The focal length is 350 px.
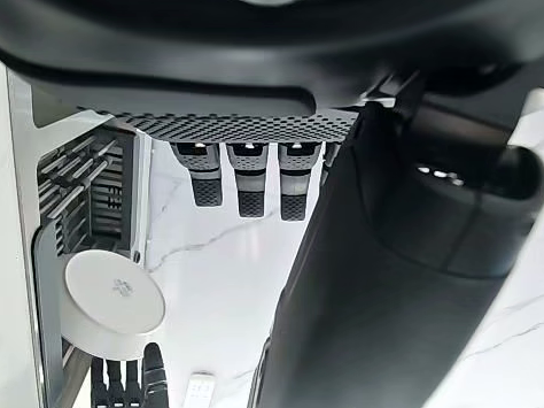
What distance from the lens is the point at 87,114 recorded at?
1.050 feet

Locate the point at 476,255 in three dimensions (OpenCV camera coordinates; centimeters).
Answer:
(3.7, 0.9, 6.2)

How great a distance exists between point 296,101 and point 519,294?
0.876 metres

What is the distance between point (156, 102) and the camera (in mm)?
70

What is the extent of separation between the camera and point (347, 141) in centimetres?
7.1

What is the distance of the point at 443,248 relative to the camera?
0.206 feet

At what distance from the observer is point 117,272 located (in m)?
0.473

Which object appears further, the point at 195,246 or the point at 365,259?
the point at 195,246

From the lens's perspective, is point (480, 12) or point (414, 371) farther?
point (414, 371)

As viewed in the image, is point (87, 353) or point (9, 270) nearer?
point (9, 270)

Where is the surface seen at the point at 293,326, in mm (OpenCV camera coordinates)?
(5, 30, 84)

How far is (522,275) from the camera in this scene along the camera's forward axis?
28.28 inches

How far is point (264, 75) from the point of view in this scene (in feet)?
0.195

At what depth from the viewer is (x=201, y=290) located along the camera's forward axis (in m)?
0.886

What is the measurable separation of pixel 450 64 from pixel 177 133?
0.068 meters

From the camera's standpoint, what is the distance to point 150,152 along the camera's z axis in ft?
2.429

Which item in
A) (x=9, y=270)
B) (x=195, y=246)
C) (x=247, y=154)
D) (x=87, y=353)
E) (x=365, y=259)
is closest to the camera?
(x=365, y=259)

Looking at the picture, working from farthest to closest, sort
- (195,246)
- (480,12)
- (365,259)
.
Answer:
(195,246) → (365,259) → (480,12)

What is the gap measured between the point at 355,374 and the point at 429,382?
0.017 meters

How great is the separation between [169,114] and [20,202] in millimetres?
201

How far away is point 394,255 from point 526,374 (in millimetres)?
1014

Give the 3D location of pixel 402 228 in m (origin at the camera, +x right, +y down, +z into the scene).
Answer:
(0.024, 0.004, 0.064)

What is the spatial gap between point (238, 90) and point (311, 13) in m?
0.019
